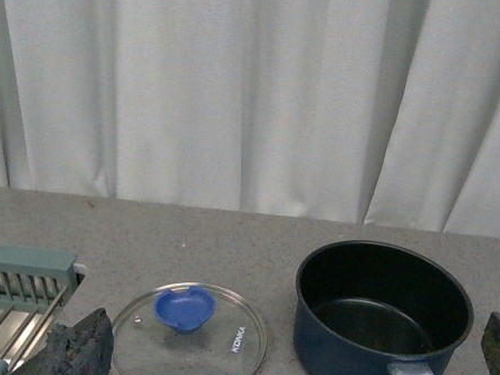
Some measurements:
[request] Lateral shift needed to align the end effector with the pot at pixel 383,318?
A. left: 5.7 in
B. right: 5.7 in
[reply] B
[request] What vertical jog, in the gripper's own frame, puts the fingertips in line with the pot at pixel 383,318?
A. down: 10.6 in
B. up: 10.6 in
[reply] A
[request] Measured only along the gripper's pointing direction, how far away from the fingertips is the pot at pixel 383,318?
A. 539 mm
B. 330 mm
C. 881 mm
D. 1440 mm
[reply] B
